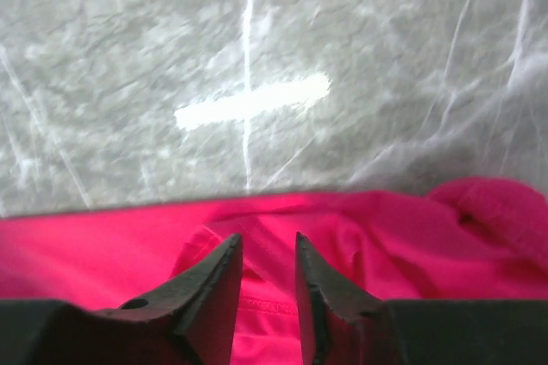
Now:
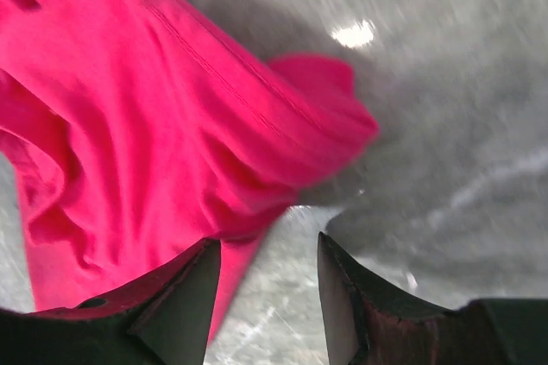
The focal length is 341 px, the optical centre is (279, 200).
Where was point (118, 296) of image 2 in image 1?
on the gripper
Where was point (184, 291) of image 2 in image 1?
on the gripper
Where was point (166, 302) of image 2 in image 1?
on the gripper
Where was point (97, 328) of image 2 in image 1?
on the gripper
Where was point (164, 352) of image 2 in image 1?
on the gripper
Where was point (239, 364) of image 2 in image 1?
out of view
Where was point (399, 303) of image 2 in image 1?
on the gripper
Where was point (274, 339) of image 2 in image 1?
out of view
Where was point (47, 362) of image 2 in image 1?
on the gripper
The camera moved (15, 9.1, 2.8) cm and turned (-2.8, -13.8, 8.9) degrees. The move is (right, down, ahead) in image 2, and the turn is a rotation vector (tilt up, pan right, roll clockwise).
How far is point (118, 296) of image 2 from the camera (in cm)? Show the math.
Same point in image 1: it moves with the camera, so can't triangulate
Depth by eye: about 8.2 cm
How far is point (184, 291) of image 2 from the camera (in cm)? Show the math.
Same point in image 1: it moves with the camera, so can't triangulate
Depth by eye: about 9.5 cm
